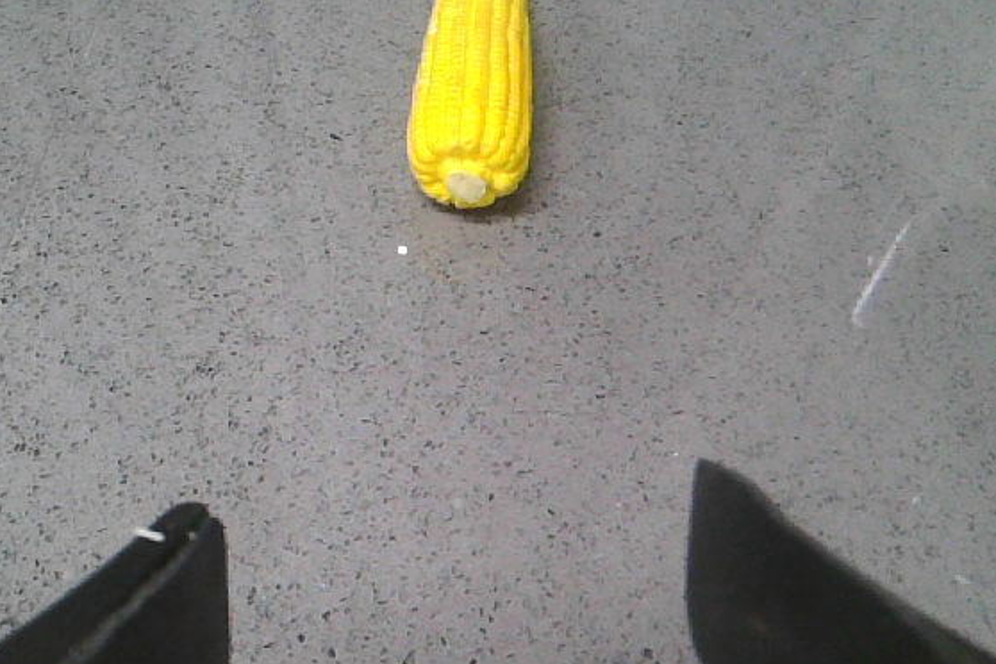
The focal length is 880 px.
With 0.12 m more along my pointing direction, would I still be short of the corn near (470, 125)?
Yep

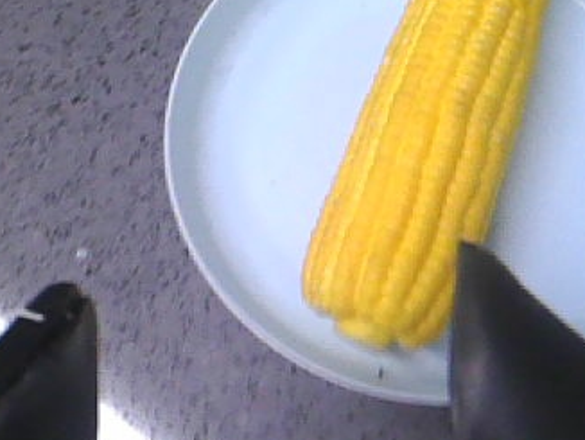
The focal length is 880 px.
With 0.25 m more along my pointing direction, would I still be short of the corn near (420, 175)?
Nope

